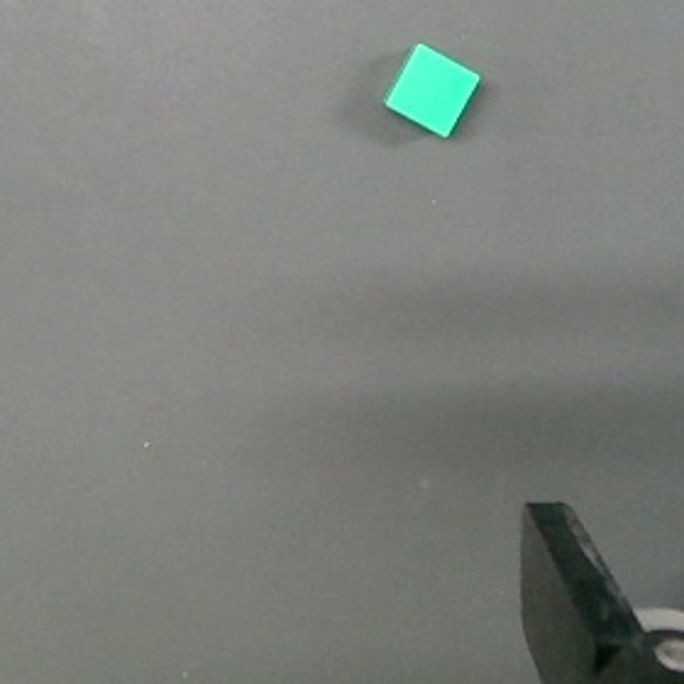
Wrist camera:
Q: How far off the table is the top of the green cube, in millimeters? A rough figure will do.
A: ~27 mm
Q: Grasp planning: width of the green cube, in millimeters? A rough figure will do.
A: ~37 mm
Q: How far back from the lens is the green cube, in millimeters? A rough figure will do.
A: ~477 mm
